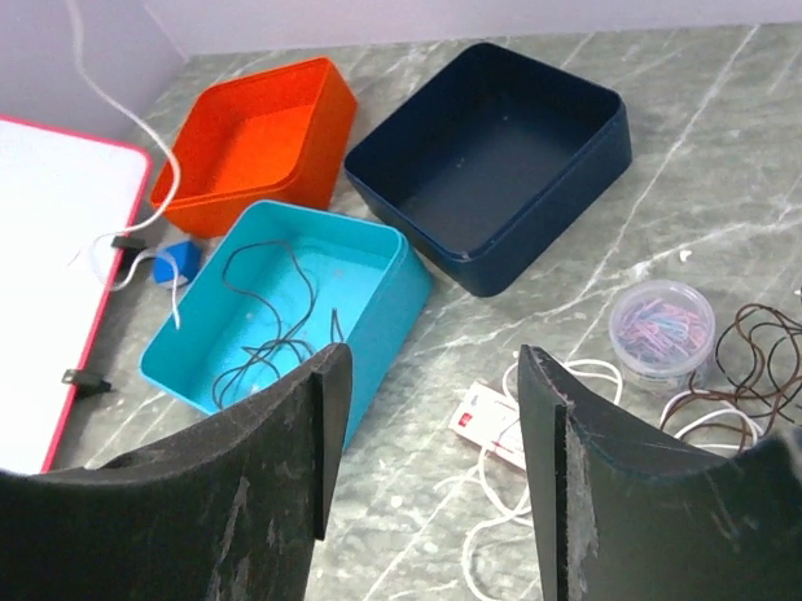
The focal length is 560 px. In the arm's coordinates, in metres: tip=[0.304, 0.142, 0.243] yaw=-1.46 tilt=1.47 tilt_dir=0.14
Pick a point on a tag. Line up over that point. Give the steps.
Tag: pixel (491, 421)
Going straight down, the gripper lands at: (575, 529)
Error right in the image ≈ -0.045 m
Error up in the image ≈ 0.067 m
Image right, in the arm's axes = (cos(yaw), sin(yaw)) = (cos(-1.46), sin(-1.46)) = (0.111, -0.994)
Image up, in the arm's axes = (-sin(yaw), cos(yaw)) = (0.994, 0.111)
Move = error right × image right + error up × image up = -0.045 × (0.111, -0.994) + 0.067 × (0.994, 0.111) = (0.062, 0.052) m
New position = tip + move = (0.304, 0.142) + (0.062, 0.052) = (0.366, 0.194) m
Distance to move = √(0.062² + 0.052²) = 0.081 m
Already lined up (within 0.02 m)? 0.081 ≥ 0.02, so no
